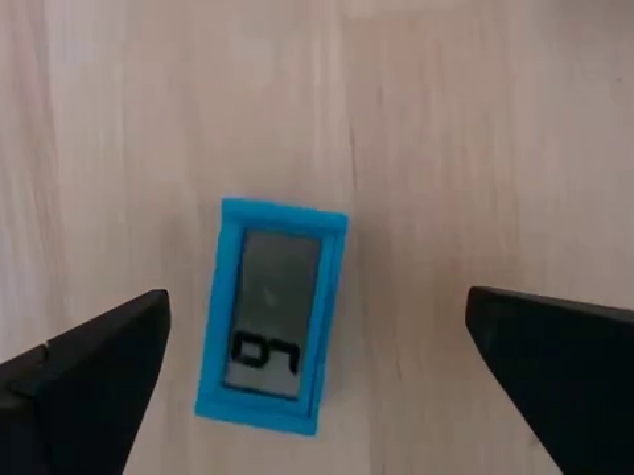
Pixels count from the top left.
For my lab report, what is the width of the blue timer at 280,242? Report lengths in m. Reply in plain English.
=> A grasp on the blue timer at 280,242 requires a jaw opening of about 0.035 metres.
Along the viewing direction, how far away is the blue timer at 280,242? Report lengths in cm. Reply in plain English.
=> Looking through the camera, the blue timer at 280,242 is about 12.3 centimetres away.
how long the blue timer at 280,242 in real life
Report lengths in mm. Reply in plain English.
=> In real life, the blue timer at 280,242 is about 64 millimetres long.
